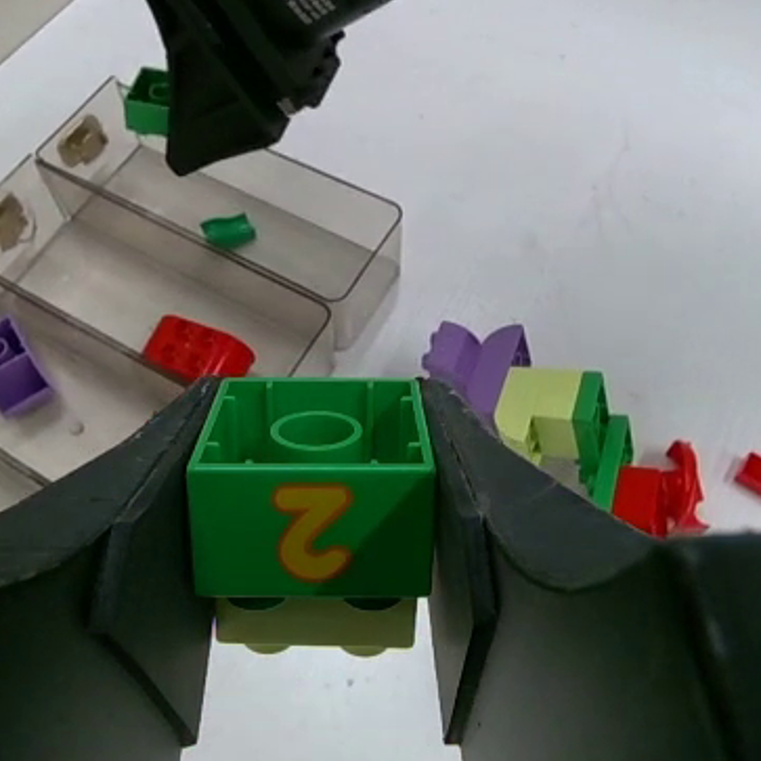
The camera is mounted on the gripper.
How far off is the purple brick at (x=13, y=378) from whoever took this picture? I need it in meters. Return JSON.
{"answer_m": 0.465}
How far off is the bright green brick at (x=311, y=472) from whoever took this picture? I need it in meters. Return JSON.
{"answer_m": 0.103}
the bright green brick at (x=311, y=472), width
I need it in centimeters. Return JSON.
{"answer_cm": 3.1}
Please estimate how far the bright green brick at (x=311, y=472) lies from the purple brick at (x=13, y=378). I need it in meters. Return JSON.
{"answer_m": 0.408}
